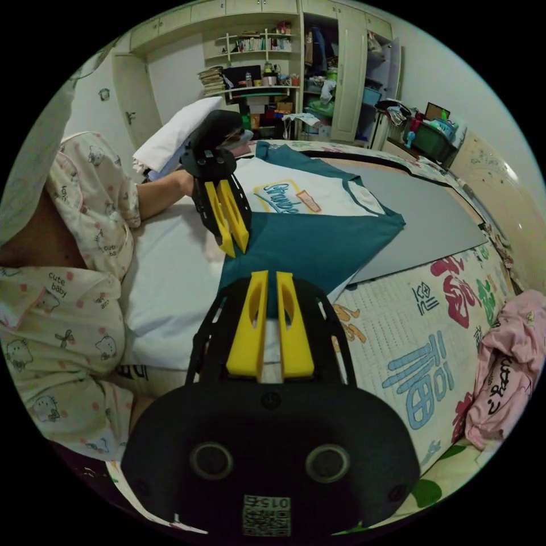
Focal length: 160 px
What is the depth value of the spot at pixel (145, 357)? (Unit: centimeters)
approximately 33.6 cm
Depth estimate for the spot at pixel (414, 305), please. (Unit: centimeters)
approximately 38.0 cm
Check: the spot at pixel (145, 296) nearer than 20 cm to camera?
no
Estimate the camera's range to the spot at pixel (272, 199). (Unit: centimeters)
approximately 59.2 cm
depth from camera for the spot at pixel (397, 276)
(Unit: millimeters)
approximately 426 mm
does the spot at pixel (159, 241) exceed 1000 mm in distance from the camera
no
